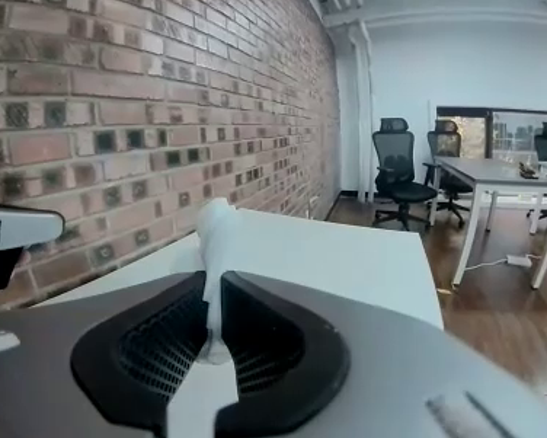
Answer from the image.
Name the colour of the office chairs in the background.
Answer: Black
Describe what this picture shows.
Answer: A gripper with black fingers holds something white and soft-looking above a white table beside a brick wall, with office chairs and a desk in the background.
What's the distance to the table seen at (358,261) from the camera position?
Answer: The scene depth at the table seen at (358,261) is 515 millimetres.
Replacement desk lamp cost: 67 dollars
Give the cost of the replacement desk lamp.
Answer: 67 dollars
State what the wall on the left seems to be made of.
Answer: The wall on the left seems to be made of brick.
